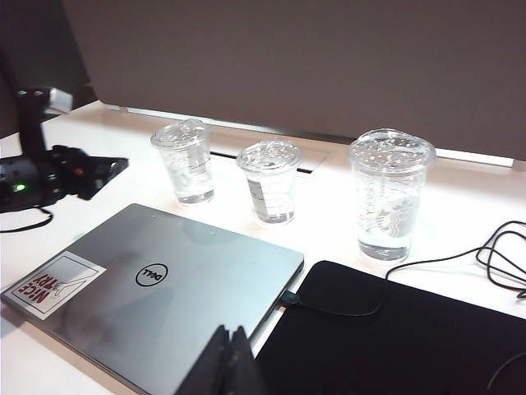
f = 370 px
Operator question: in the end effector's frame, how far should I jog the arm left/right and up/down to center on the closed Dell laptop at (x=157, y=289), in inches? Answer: left by 5.1 in / down by 9.8 in
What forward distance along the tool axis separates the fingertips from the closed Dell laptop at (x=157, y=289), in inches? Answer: 10.3 in
